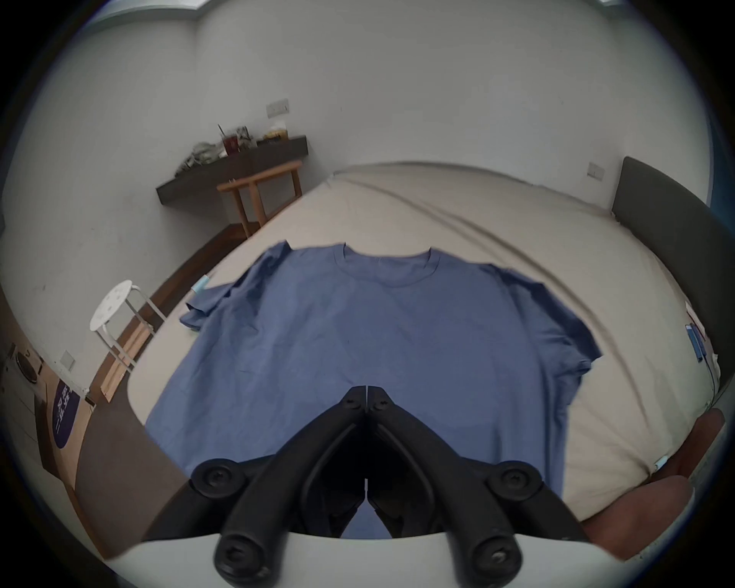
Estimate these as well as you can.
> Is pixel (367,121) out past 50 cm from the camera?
Yes.
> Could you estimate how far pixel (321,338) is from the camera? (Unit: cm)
27.0
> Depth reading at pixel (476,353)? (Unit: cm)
23.4
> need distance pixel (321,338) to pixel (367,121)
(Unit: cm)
131.3
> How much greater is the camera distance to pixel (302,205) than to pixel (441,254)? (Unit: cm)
28.1
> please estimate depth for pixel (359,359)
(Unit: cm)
24.6
